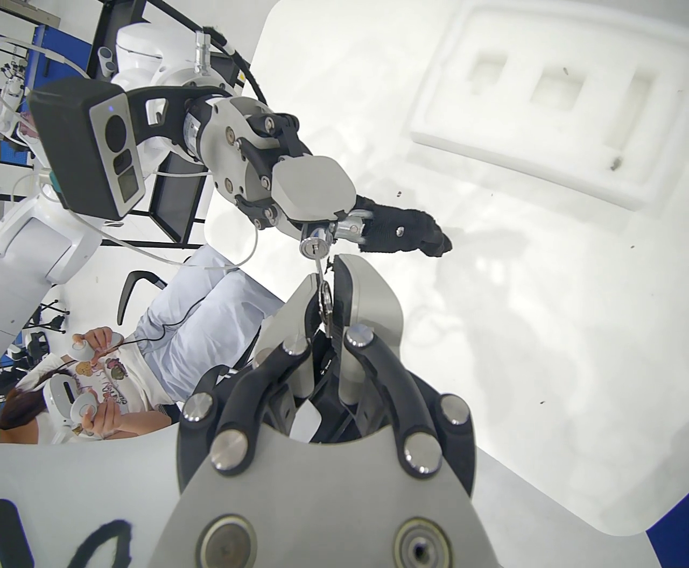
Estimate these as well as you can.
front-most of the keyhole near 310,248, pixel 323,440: The keyhole near 310,248.
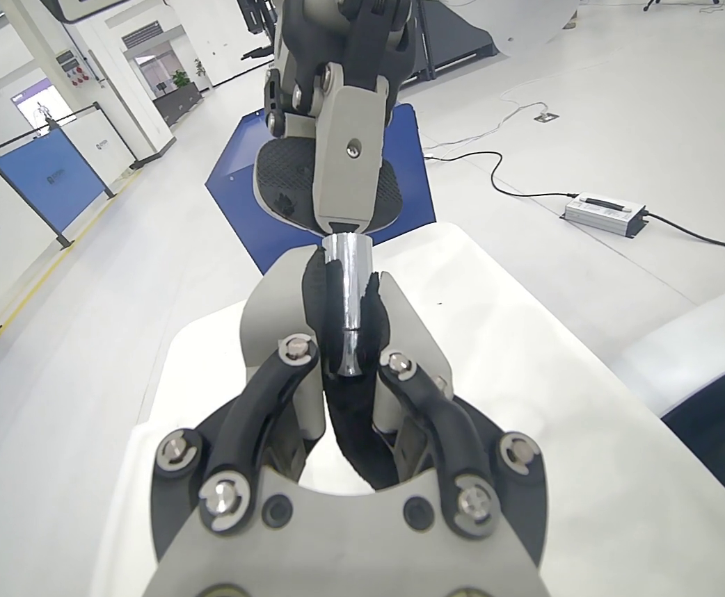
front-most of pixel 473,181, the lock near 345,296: The lock near 345,296.
